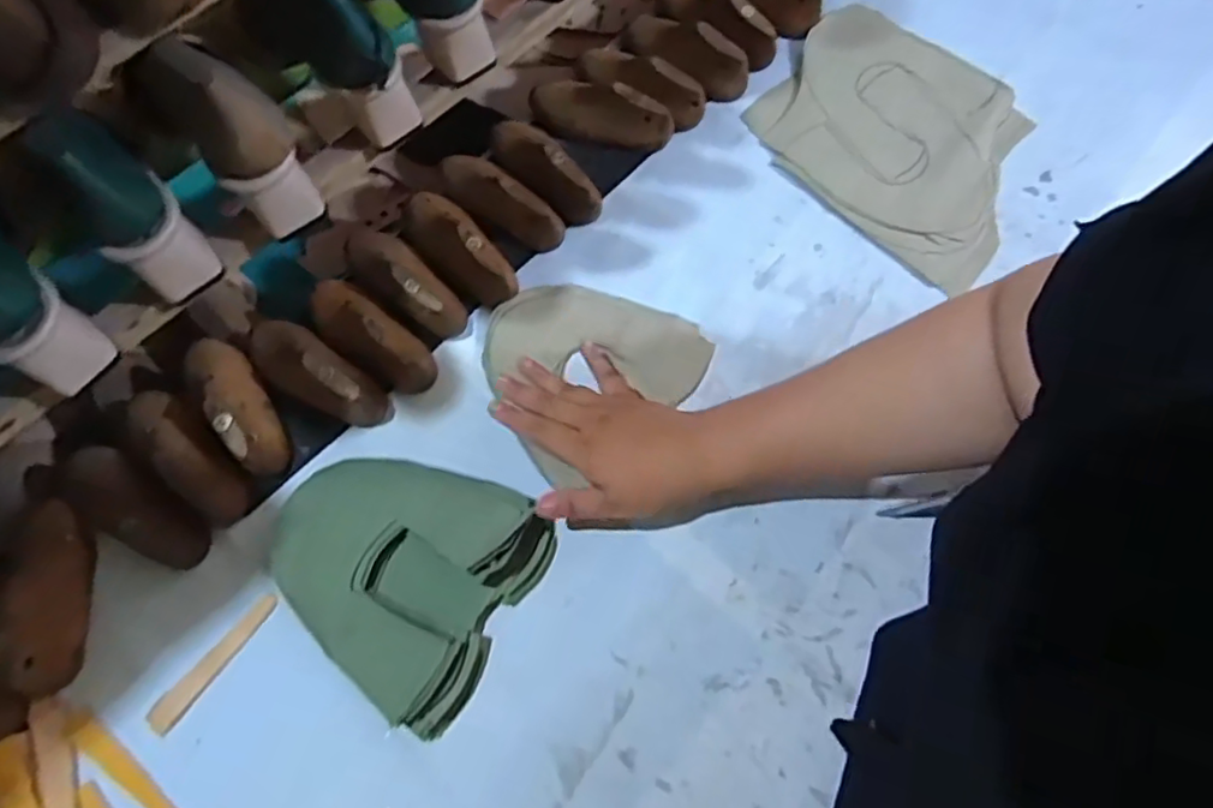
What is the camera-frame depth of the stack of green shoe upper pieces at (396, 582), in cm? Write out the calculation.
Edge pixels: (525, 495), (386, 723)
Physical size across the line of sight ≈ 19.7 cm
Size in the image = √((525 - 386)² + (723 - 495)²) = 267 px
Focal length ≈ 720 px
Distance = focal length × physical size / size in the image = 720 × 19.7 / 267 = 53.1 cm
